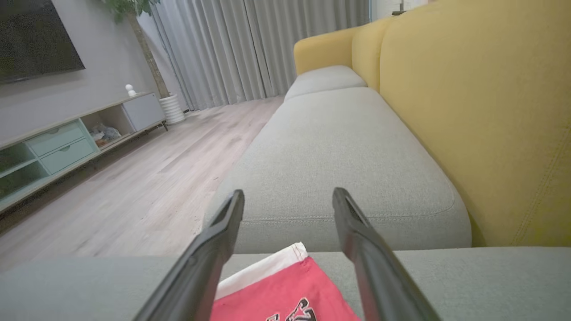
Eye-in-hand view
### When you look at this photo, can you tell me which of the two, pixel x=223, y=141 or pixel x=160, y=119, is positioned farther away from the camera that took it? Answer in a sentence.
Pixel x=160, y=119 lies farther out.

### Depth-wise, which is further back, the shorts @ x=289, y=290 or the grey seat cushions @ x=334, y=156? Answer in a sentence.
The grey seat cushions, it's more distant.

### How far from the camera would you say the low TV cabinet @ x=67, y=137 is? Tell me briefly.
Looks like 169.4 centimeters.

### Which is the closer of the two, pixel x=169, y=284 or pixel x=337, y=272? Answer in a sentence.
Pixel x=169, y=284 is closer to the camera.

